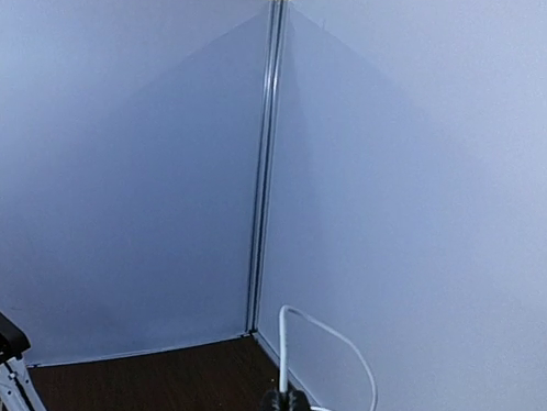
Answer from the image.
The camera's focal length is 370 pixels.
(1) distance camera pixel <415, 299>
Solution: 562 millimeters
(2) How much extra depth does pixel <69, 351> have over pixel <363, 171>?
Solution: 199 millimeters
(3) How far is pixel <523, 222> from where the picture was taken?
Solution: 395 millimeters
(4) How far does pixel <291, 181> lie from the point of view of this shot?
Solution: 890 millimeters
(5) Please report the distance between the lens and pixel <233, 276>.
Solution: 1047 millimeters
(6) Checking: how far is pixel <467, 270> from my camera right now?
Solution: 473 millimeters
